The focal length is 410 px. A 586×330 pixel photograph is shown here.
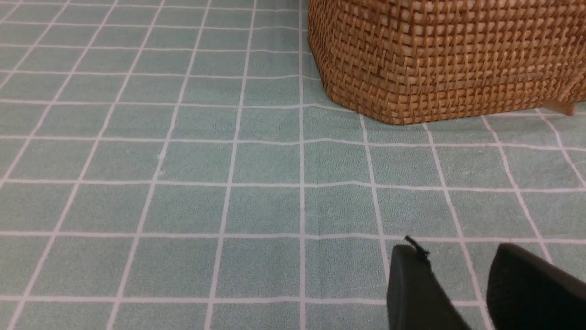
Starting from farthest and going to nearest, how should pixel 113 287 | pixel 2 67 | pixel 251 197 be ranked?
pixel 2 67 → pixel 251 197 → pixel 113 287

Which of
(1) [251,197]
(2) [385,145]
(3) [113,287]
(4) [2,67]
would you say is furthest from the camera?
(4) [2,67]

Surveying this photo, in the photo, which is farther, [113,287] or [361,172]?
[361,172]

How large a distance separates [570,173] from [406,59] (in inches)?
5.50

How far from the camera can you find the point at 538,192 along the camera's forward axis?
275 mm

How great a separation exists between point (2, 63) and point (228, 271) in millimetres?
301

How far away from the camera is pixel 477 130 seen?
0.317 metres

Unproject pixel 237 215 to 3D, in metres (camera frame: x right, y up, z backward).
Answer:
(-0.036, -0.028, -0.254)

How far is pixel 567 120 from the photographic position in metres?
0.329

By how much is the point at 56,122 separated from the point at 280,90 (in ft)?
0.566

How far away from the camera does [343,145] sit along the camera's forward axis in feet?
0.987

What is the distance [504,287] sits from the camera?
0.361ft

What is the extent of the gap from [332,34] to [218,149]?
0.387 ft

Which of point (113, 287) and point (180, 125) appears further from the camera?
point (180, 125)

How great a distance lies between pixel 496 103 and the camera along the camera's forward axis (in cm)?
32.1

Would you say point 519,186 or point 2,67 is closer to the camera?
point 519,186

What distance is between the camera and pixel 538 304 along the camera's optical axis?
0.097 meters

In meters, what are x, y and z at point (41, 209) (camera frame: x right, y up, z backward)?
(-0.155, -0.024, -0.253)

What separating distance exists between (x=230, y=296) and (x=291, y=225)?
0.056 meters

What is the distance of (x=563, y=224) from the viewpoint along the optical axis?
25.6cm

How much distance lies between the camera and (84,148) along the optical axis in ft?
0.956

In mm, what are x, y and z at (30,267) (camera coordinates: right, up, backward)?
(-144, -53, -225)
